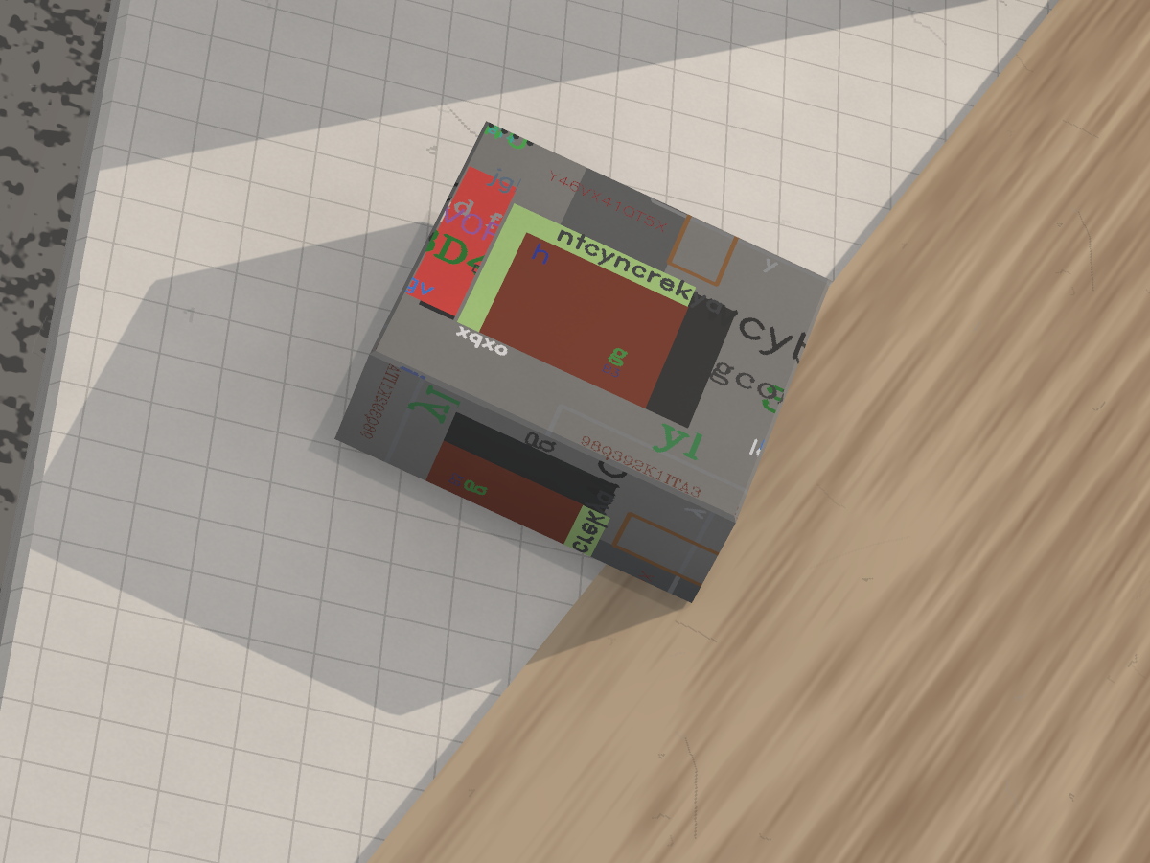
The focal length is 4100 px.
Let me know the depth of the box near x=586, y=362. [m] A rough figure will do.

0.81 m

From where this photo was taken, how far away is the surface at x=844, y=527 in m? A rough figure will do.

0.84 m

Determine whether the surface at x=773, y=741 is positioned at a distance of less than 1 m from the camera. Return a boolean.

true

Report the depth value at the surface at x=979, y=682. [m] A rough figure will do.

0.82 m

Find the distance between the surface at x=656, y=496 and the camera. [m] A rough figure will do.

0.79 m

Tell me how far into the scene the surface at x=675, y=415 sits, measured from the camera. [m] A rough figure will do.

0.80 m

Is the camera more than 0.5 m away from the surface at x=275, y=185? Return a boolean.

true

